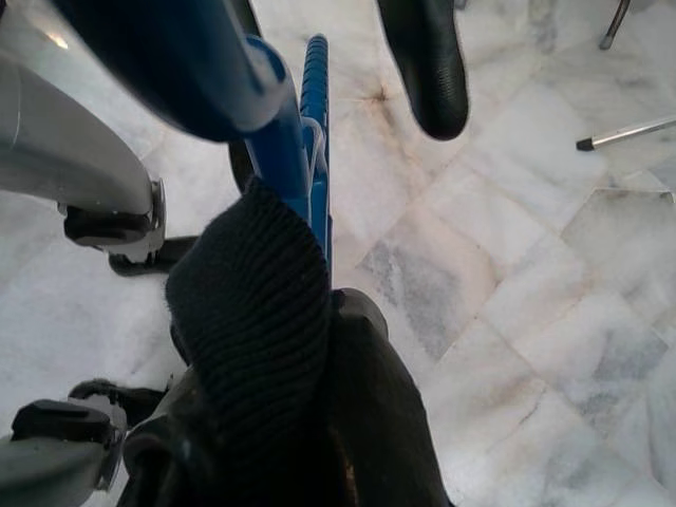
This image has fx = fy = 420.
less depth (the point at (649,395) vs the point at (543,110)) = the point at (649,395)
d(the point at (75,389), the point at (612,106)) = 125.7 cm
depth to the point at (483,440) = 75.4 cm
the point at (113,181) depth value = 34.8 cm
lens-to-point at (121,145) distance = 36.4 cm
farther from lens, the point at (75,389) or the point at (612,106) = the point at (612,106)
